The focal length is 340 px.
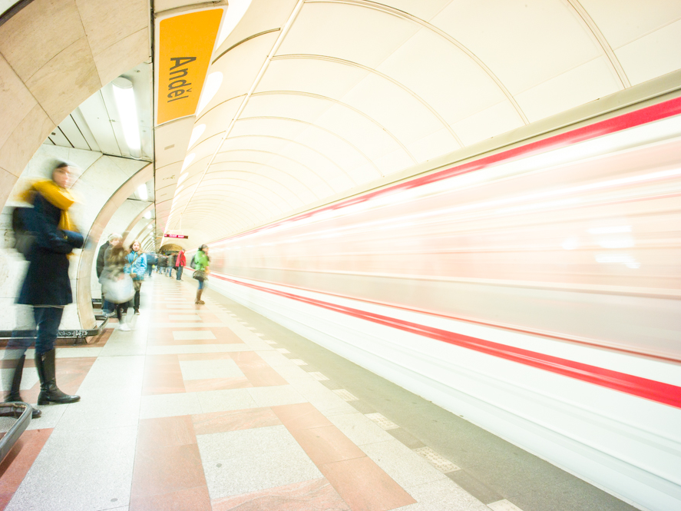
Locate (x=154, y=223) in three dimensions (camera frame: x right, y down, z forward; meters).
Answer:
(-10.93, -1.89, 19.23)

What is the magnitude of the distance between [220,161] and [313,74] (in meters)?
6.19

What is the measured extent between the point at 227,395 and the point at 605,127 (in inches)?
156

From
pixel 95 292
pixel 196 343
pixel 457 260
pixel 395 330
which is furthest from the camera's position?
pixel 95 292

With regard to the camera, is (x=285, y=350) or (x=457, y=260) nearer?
(x=457, y=260)

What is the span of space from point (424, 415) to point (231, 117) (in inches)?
296

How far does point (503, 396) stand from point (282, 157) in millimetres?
9965

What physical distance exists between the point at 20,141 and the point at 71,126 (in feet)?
11.0

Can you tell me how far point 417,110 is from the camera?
6.89m

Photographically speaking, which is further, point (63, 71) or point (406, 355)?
point (406, 355)

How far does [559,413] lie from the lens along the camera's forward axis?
2434mm

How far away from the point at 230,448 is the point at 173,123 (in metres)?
4.50

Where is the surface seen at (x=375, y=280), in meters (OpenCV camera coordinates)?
(0.50, 0.37, 4.98)

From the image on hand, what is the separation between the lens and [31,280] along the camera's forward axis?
2625 millimetres

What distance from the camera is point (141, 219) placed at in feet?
51.1

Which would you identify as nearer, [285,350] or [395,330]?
[395,330]

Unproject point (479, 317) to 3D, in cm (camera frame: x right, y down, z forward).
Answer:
(125, 56, 310)

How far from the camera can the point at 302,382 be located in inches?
160

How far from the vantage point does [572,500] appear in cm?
226

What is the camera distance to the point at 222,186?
50.6 ft

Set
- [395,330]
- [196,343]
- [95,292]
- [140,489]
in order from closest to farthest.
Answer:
[140,489] → [395,330] → [196,343] → [95,292]

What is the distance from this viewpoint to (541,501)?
2217 mm

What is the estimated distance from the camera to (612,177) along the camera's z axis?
2311mm
